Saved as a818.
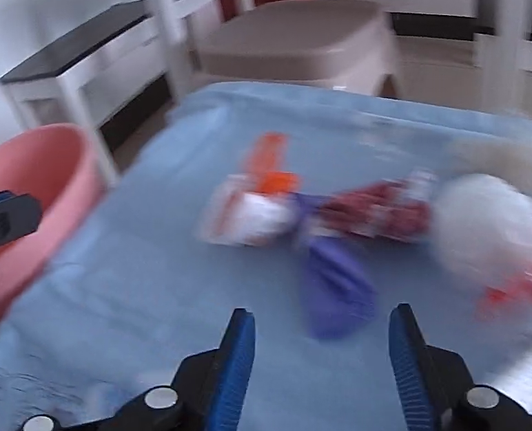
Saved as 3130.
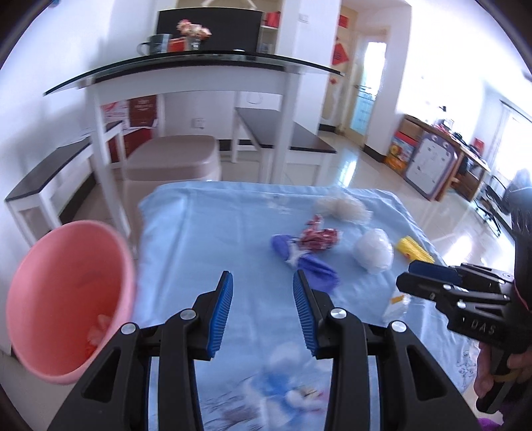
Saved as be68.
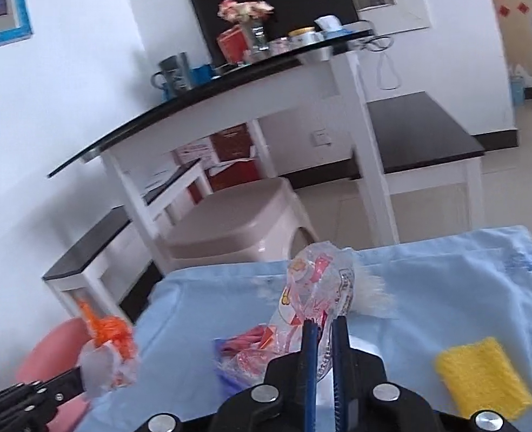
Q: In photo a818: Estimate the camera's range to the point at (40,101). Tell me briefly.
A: Roughly 108.3cm from the viewpoint.
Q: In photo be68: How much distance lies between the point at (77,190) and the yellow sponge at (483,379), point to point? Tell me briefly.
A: Around 152.2cm, point to point.
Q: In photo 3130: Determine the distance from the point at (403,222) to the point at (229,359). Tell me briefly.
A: About 39.3cm apart.
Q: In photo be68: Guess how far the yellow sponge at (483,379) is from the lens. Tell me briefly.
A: It's about 18.5cm away.
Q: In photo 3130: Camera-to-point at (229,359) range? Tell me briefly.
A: I'd say 16.0cm.
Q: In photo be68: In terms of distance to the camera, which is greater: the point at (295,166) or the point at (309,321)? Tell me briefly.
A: Looks like the point at (295,166).
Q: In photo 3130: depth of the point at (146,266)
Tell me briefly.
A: Its depth is about 21.5cm.
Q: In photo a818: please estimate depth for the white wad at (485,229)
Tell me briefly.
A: About 18.5cm from the camera.
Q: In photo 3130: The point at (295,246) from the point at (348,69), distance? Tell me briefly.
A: It comes to 350.5cm.
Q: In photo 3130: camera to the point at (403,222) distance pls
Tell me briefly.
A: The point at (403,222) sits about 35.2cm away.
